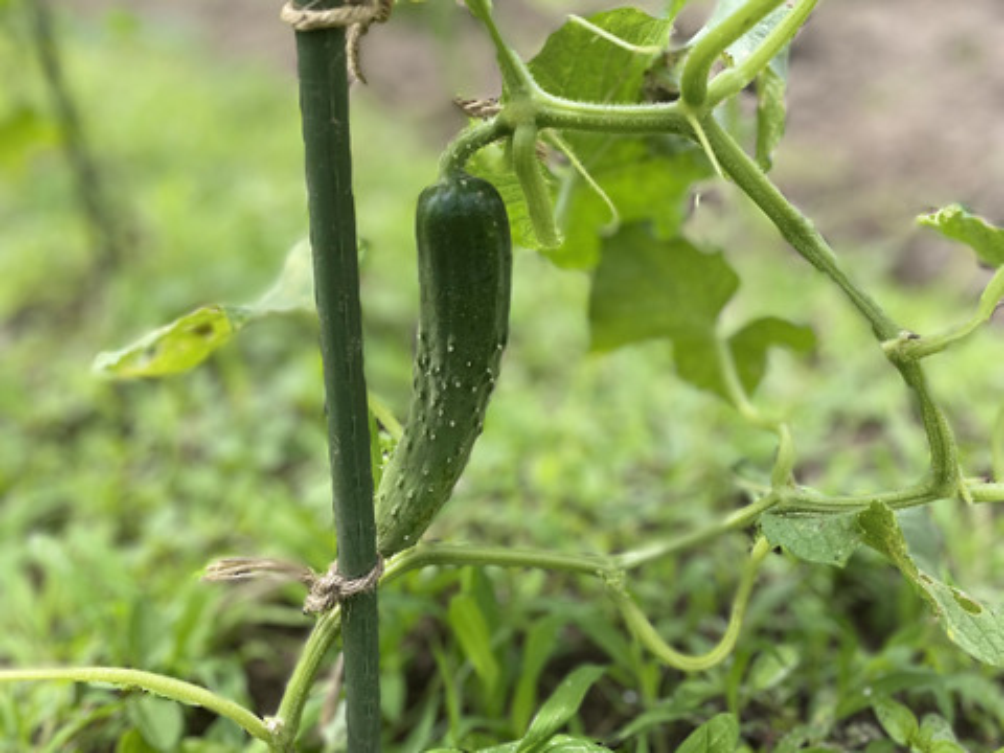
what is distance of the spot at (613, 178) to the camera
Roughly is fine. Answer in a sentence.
The z-distance from the camera to the spot at (613, 178) is 31 inches.
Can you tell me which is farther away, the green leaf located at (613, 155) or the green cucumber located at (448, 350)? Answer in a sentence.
Between the green leaf located at (613, 155) and the green cucumber located at (448, 350), the one lying at greater depth is the green leaf.
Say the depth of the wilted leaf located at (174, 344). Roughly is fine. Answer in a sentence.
The wilted leaf located at (174, 344) is at a depth of 30 inches.
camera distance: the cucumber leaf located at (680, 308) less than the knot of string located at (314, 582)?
no
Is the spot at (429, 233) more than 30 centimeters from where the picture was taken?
yes
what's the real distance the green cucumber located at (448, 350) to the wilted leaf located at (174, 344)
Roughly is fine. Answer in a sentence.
The Euclidean distance from the green cucumber located at (448, 350) to the wilted leaf located at (174, 344) measures 7 inches.
